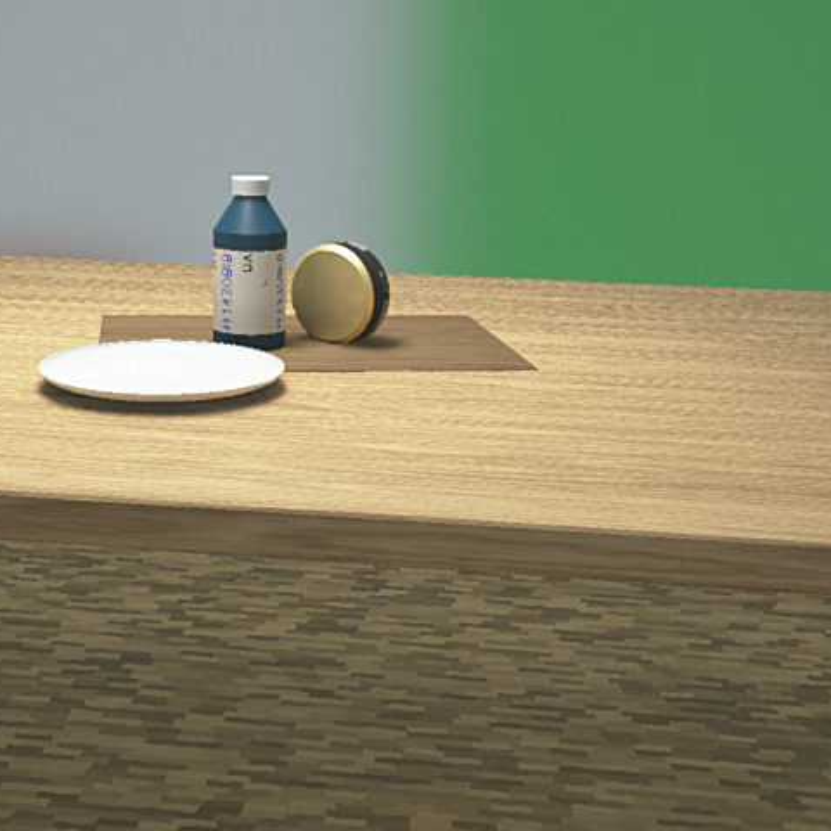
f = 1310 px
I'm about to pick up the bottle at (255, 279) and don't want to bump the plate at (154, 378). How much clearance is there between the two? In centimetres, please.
3.9
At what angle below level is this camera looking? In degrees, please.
15
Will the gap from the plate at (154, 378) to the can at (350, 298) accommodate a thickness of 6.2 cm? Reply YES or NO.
YES
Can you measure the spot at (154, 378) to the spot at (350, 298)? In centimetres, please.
20.7
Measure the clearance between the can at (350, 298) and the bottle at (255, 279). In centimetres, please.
1.5
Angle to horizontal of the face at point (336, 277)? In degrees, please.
90
